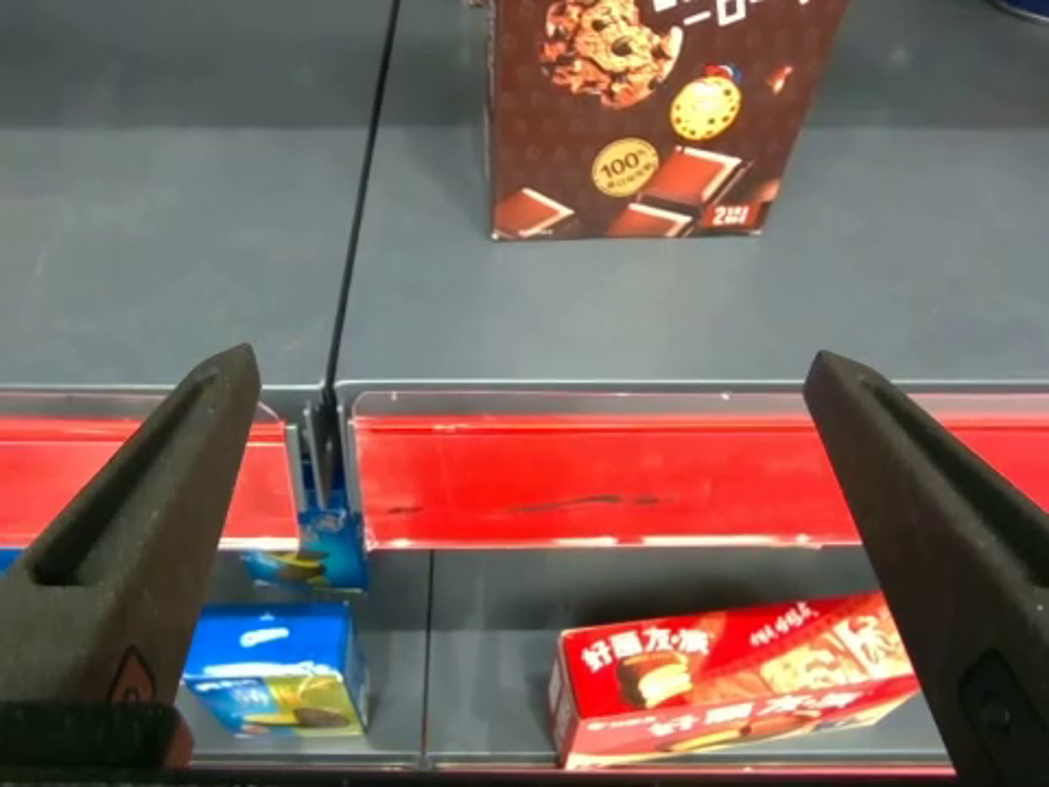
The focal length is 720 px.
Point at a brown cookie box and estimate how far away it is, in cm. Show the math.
Pixel: (623, 160)
Edge pixels: (490, 120), (803, 120)
Size in pixels = 803 - 490 = 313 px
Actual size ~ 9.1 cm
Depth = focal length * actual size / size in pixels = 720 * 9.1 / 313 = 20.9 cm
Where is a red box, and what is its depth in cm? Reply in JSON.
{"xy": [687, 685], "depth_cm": 44.0}
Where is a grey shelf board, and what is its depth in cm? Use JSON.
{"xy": [967, 252], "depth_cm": 23.5}
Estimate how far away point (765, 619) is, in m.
0.462
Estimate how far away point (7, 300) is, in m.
0.220
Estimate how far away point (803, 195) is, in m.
0.253
